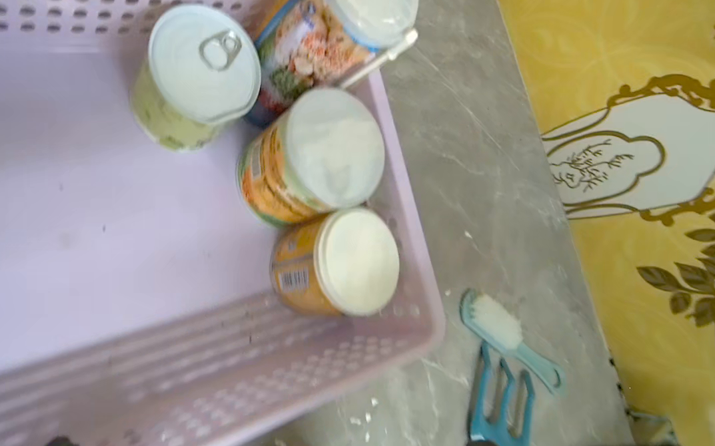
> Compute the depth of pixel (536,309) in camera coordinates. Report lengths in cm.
Roughly 54.4 cm from the viewpoint.
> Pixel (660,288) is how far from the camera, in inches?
About 25.3 in from the camera.
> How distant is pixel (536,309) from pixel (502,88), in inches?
They're about 9.7 in apart.
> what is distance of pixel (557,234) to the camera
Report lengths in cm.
That's 59.9 cm.
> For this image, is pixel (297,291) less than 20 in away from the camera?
yep
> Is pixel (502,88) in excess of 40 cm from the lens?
yep
